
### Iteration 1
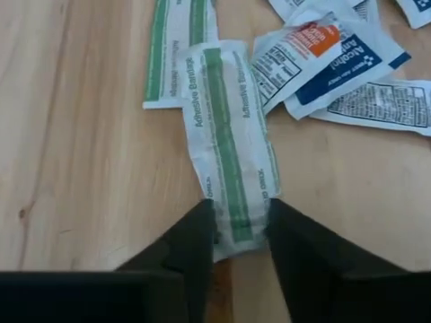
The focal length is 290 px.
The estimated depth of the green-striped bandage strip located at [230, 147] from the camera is 10.3 cm.

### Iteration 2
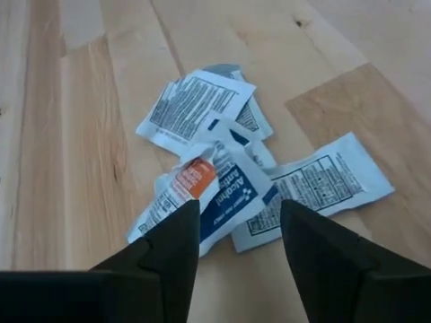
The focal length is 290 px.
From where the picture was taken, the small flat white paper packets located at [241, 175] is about 12.0 cm away.
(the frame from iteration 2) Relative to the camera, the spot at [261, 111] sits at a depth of 14.9 cm.
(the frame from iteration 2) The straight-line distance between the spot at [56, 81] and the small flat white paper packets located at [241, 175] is 18.7 cm.
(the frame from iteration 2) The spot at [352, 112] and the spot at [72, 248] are 15.0 cm apart.
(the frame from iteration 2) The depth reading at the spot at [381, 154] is 11.8 cm.
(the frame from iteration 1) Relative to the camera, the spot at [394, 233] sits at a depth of 10.1 cm.
